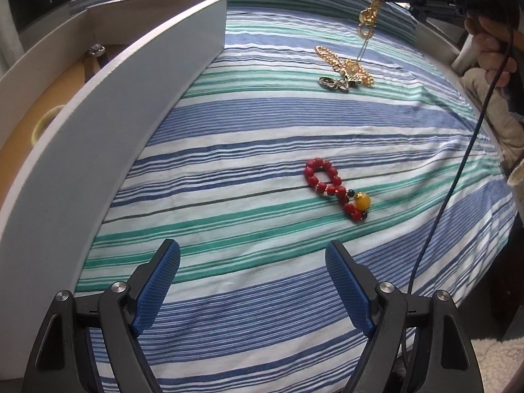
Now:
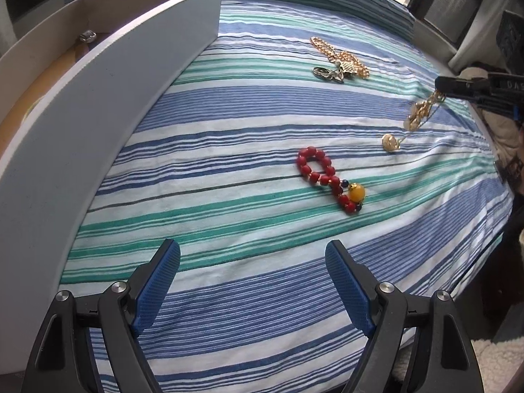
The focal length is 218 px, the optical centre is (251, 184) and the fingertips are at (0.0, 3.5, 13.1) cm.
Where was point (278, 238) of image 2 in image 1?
[287, 247]
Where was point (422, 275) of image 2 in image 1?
[427, 280]
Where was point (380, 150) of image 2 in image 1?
[385, 158]
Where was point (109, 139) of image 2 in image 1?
[122, 153]
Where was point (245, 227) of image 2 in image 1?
[256, 237]
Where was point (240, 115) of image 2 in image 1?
[249, 128]
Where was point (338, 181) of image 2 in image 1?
[345, 191]
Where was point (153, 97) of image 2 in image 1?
[163, 111]
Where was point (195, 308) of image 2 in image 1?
[208, 314]
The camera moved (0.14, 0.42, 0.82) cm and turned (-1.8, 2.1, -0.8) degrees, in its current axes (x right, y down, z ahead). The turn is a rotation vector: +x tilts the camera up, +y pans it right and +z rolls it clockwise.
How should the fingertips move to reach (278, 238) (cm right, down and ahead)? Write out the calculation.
In image 1: (287, 247)
Lens distortion: small
Without the rotation = (287, 247) rotated by (1.8, -2.1, 0.8) degrees = (278, 240)
Disparity in y = 240 − 238 = 2 px, too small to triangulate
Depth ≈ 17.2 cm
Right of the camera ≈ 2.2 cm
Down from the camera ≈ 4.4 cm
From the fingertips = (right, down, depth) − fingertips = (2.2, 4.4, 17.2) − (0.0, 3.5, 13.1) = (2.2, 0.9, 4.1) cm
Between the fingers? no
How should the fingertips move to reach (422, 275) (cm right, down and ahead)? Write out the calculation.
In image 1: (427, 280)
Lens distortion: too large to triangulate
Depth ≈ 17.1 cm
Right of the camera ≈ 19.0 cm
Down from the camera ≈ 10.1 cm
From the fingertips = (right, down, depth) − fingertips = (19.0, 10.1, 17.1) − (0.0, 3.5, 13.1) = (19.0, 6.6, 4.0) cm
Between the fingers? no
